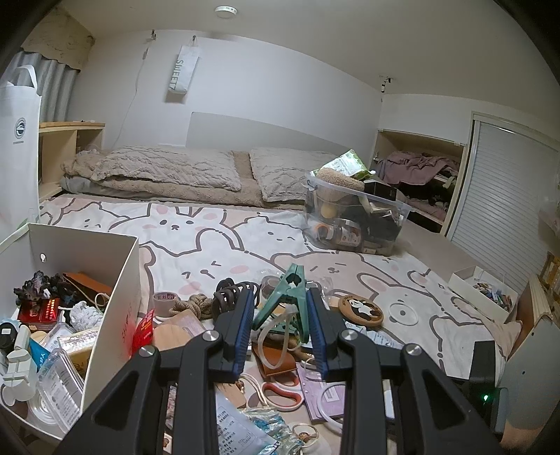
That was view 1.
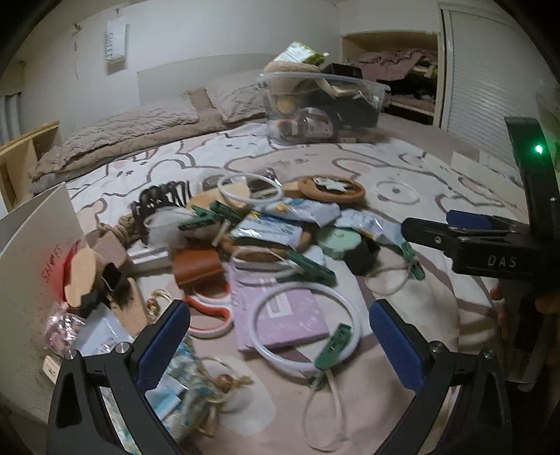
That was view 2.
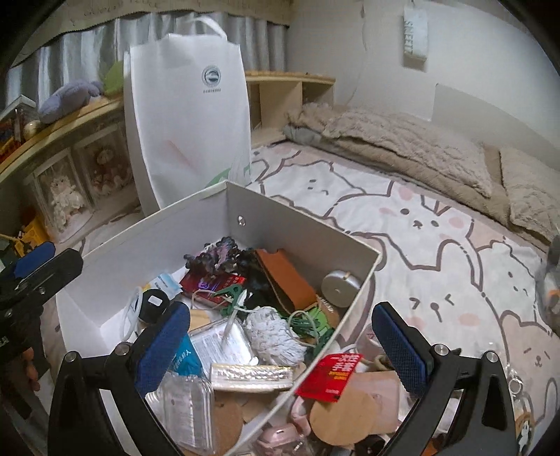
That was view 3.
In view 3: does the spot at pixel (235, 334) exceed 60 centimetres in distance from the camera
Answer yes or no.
no
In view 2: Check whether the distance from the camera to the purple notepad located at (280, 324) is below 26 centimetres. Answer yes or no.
yes
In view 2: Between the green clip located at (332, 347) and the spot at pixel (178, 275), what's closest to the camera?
the green clip located at (332, 347)
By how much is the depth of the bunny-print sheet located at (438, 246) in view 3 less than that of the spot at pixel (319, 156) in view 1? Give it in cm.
87.9 centimetres
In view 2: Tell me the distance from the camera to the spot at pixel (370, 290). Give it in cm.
17.5 centimetres
